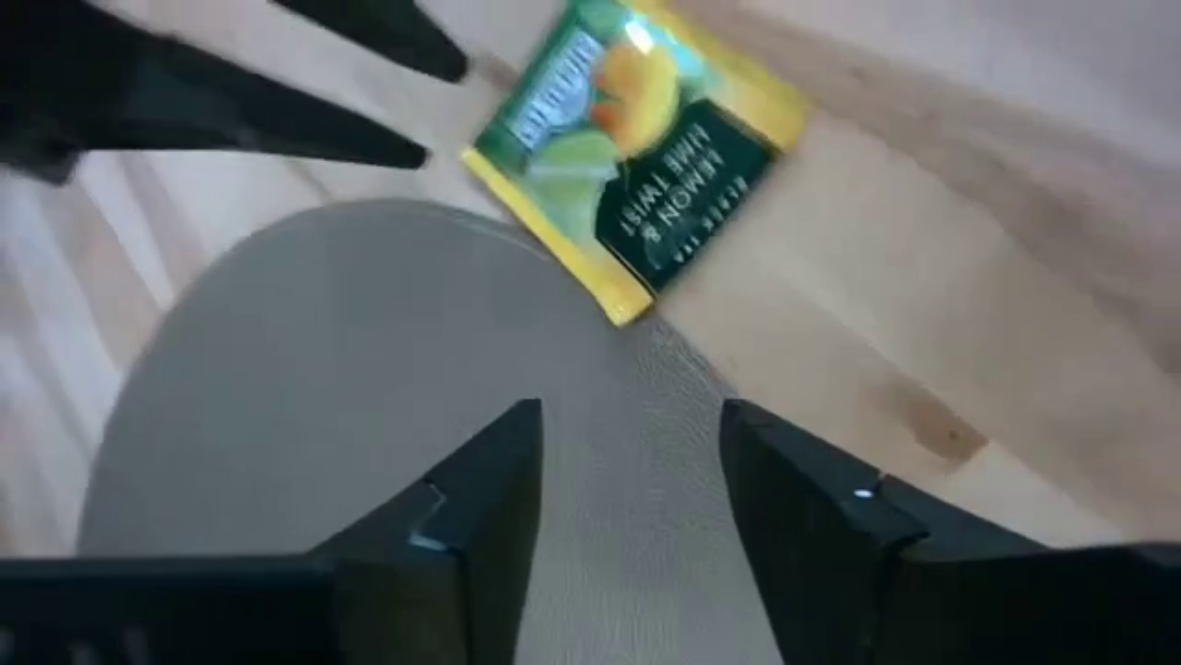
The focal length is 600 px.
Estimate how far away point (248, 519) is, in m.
0.222
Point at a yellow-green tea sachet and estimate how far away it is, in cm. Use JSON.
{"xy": [646, 122], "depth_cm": 15.3}
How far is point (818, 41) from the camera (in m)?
0.134
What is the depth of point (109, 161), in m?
0.298
